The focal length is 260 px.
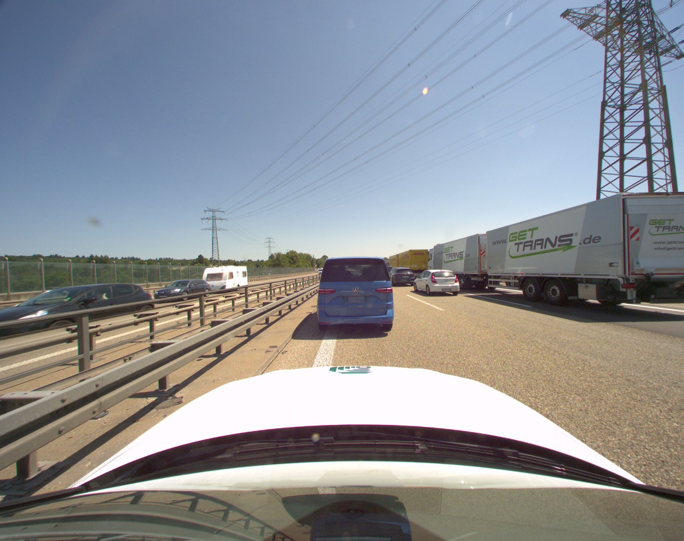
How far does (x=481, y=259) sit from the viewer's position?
51.1ft

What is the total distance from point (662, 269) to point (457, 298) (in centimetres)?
671

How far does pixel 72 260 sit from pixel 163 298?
27.0 meters

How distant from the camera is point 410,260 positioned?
113ft

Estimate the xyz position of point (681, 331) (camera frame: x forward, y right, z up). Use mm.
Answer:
(5815, 7613, -1394)

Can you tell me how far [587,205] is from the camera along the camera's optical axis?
8.49 m

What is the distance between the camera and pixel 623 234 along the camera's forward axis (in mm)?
7503

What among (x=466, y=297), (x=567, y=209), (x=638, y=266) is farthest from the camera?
(x=466, y=297)

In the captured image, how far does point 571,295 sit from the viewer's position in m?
9.54

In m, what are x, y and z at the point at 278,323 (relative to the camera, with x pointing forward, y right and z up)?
(6.97, -1.86, -1.47)

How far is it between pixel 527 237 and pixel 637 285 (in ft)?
14.3

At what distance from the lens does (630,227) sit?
24.6 ft

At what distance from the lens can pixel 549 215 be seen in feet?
33.6

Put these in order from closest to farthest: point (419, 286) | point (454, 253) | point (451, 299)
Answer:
point (451, 299)
point (419, 286)
point (454, 253)

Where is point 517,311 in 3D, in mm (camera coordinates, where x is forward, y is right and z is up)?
(8939, 5945, -1457)

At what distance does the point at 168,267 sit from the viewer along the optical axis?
3416 centimetres

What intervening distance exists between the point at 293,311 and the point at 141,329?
4.53 m

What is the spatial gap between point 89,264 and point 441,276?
30.5 m

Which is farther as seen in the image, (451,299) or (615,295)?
(451,299)

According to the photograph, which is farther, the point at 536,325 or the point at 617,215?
the point at 617,215

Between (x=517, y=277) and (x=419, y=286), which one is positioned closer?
(x=517, y=277)

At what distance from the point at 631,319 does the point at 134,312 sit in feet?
49.2

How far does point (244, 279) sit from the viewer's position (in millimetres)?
27166
